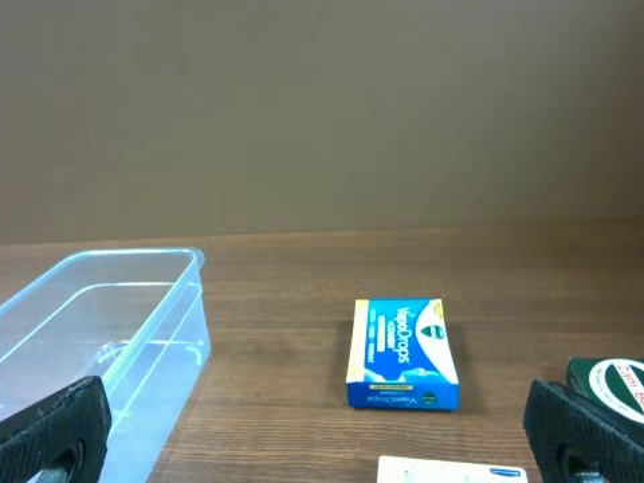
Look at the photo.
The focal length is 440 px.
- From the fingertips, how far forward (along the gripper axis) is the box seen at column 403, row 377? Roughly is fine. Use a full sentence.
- Only counting the approach direction, the box seen at column 403, row 377 is forward of the fingertip plane by 18 centimeters.
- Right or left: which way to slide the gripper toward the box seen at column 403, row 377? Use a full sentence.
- The side of the gripper that the box seen at column 403, row 377 is on is the right.
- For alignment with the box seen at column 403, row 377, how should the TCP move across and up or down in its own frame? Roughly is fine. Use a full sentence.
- The sideways and vertical offset from the gripper's axis to the box seen at column 403, row 377 is 5 centimeters to the right and 15 centimeters down.
